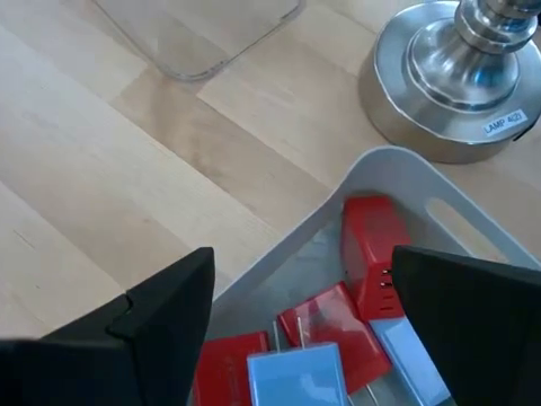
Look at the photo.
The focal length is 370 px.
**What depth does the camera see the spot at pixel (316, 165) at (mm)? No need to be exact. Just the number.**
273

**Is the grey tray at (388, 169) nearer to the camera than the spot at pixel (507, 84), or the other way round?**
grey tray at (388, 169)

